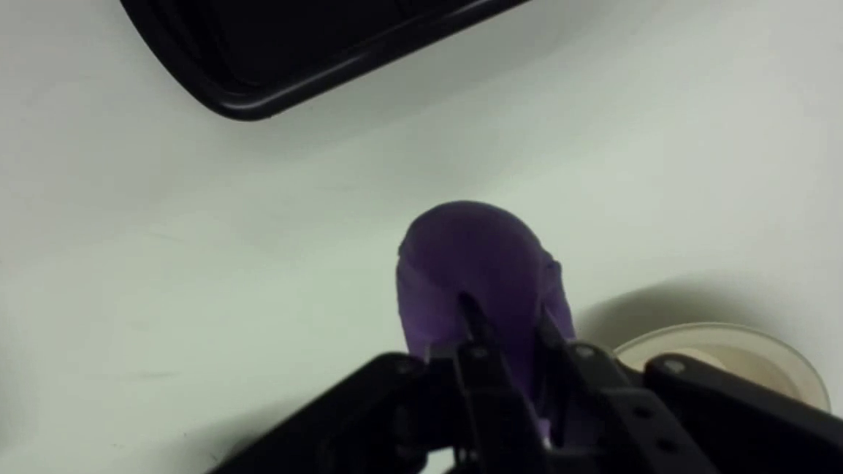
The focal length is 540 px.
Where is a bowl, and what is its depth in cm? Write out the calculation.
Location: (738, 346)
Opposite edges: (638, 336), (819, 376)
Size in pixels = √((819 − 638)² + (376 − 336)²) = 185 px
Real size ≈ 10.1 cm
Distance from the camera = focal length × real size / size in pixels = 540 × 10.1 / 185 = 29.5 cm
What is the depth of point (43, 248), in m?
0.356
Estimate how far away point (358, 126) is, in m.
0.312
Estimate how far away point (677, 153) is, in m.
0.304
